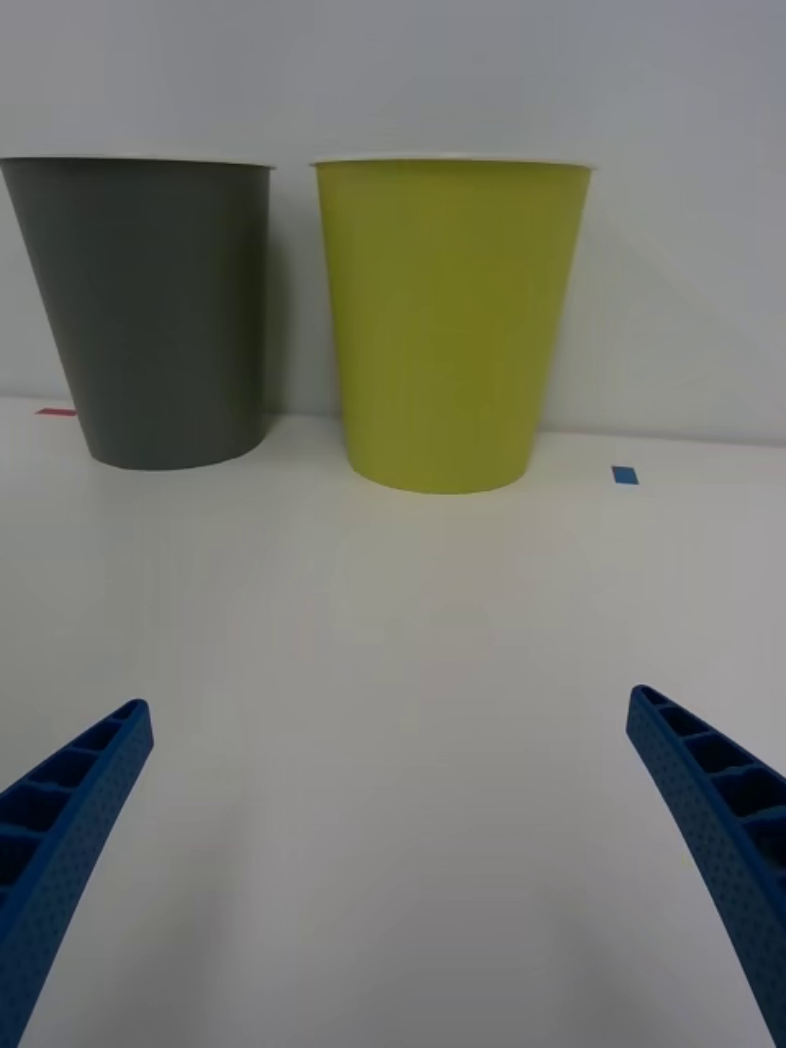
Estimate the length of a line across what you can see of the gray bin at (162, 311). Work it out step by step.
Physical size: about 23.2 cm
Edge pixels: (129, 468), (136, 159)
Size in the image = sqrt((136 - 129)^2 + (468 - 159)^2) = 309 px
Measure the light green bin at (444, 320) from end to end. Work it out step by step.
Physical size: about 22.6 cm
Edge pixels: (453, 159), (453, 493)
Size in the image = 493 - 159 = 334 px
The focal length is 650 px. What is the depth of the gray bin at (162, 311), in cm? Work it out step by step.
Distance = focal length * physical size / size in the image = 650 * 23.2 / 309 = 48.8 cm
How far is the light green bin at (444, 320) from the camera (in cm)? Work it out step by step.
Distance = focal length * physical size / size in the image = 650 * 22.6 / 334 = 44.0 cm
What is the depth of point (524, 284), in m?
0.425
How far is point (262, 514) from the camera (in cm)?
46.3
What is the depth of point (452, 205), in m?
0.390
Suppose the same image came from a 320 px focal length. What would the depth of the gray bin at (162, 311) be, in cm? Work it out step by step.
Distance = focal length * physical size / size in the image = 320 * 23.2 / 309 = 24.0 cm
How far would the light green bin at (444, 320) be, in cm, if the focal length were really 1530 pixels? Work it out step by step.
Distance = focal length * physical size / size in the image = 1530 * 22.6 / 334 = 103.5 cm
